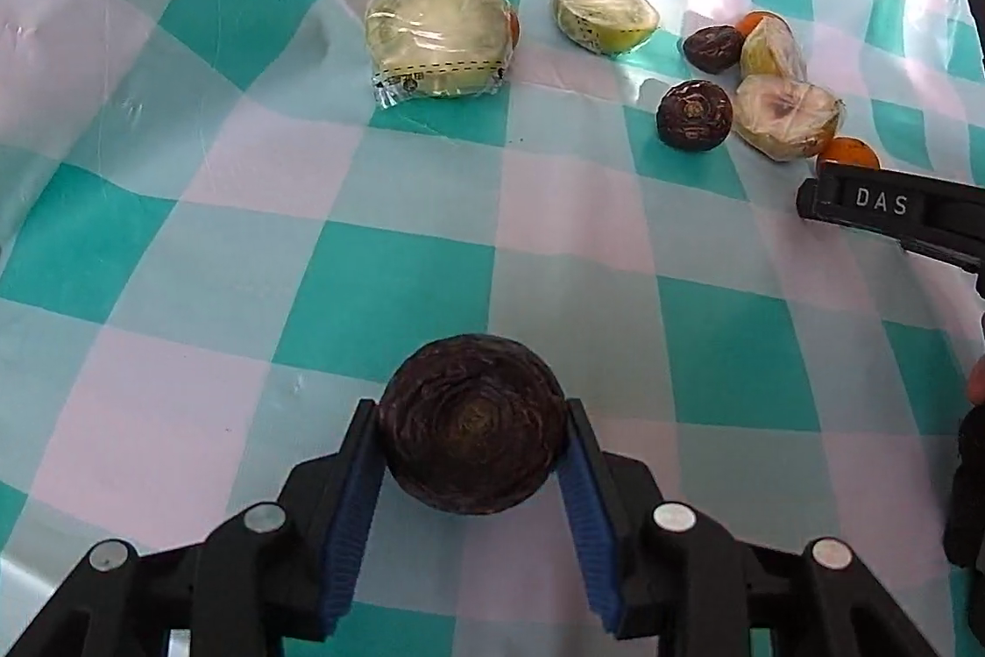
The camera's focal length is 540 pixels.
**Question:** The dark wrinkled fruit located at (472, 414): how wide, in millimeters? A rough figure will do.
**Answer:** 38 millimeters.

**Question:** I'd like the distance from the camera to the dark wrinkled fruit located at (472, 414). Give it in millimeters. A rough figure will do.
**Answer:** 104 millimeters.

